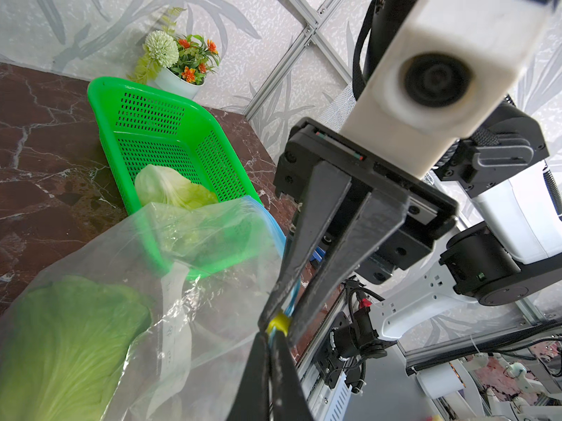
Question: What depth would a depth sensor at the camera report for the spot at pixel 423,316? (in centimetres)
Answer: 42.9 cm

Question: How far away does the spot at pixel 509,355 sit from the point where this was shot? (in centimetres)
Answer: 65.5 cm

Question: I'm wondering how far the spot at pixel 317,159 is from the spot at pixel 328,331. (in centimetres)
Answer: 57.4 cm

